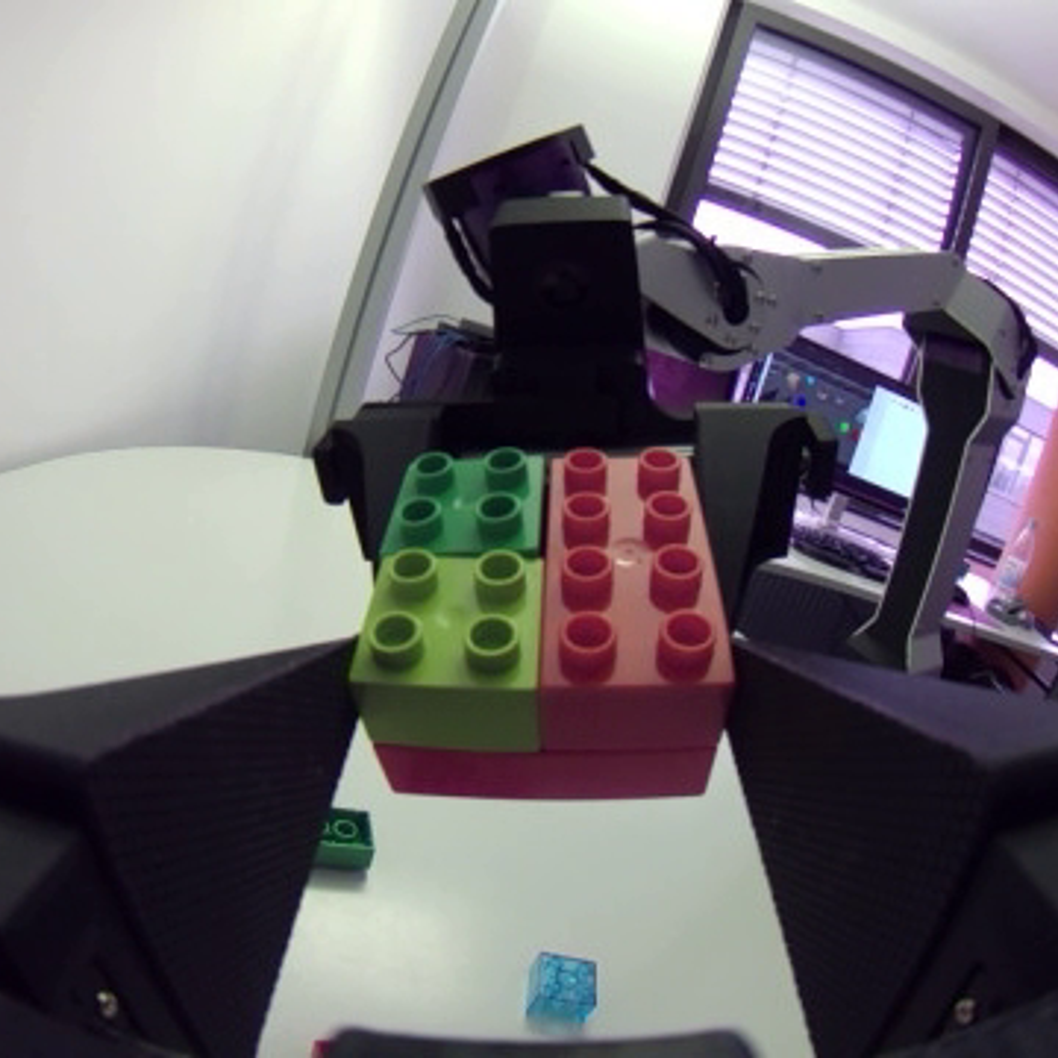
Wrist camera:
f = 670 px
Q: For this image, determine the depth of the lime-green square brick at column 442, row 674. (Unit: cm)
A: Estimated at 10.7 cm.
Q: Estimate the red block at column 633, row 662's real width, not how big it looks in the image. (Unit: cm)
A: It measures about 3.1 cm.
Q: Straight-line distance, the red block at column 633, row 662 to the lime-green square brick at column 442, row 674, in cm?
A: 3.2 cm or so.
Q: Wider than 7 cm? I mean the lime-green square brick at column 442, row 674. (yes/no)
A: No
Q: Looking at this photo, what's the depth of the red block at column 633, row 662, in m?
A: Approximately 0.107 m.
